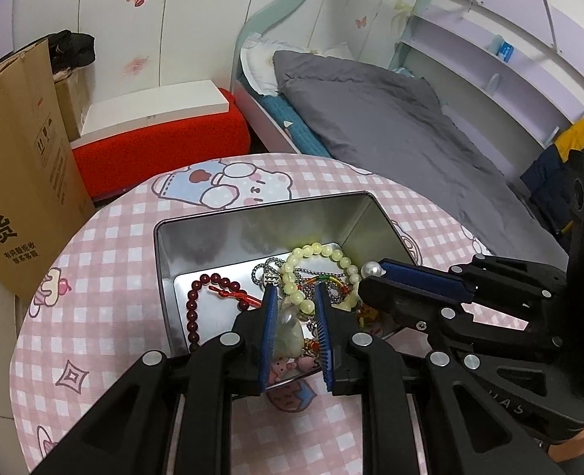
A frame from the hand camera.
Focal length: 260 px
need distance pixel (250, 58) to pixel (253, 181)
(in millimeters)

Approximately 1059 millimeters.

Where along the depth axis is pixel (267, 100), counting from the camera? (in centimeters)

Approximately 93.1 centimeters.

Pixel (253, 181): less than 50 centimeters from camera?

Yes.

